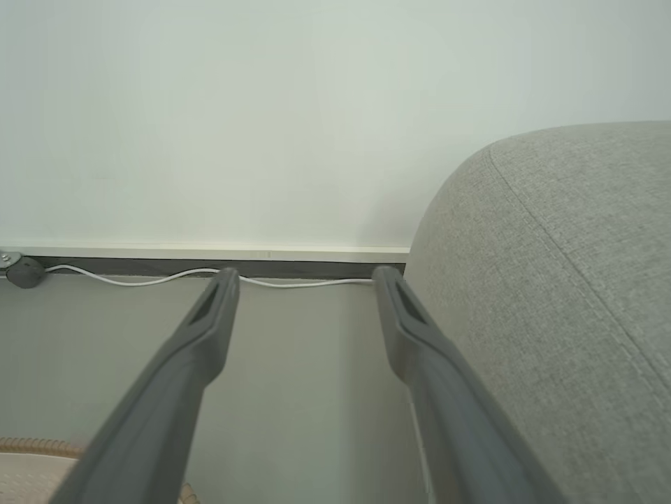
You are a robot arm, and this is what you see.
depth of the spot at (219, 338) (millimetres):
87
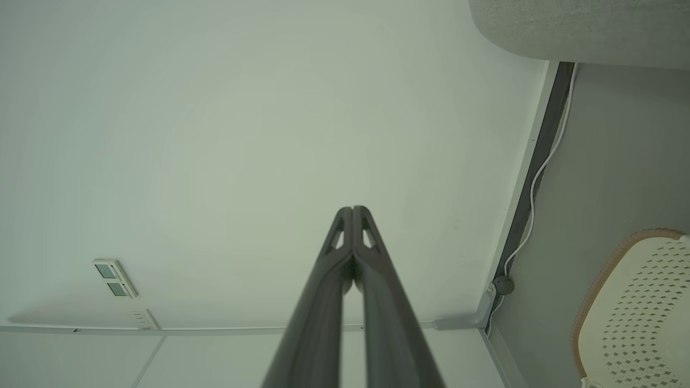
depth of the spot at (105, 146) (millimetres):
606
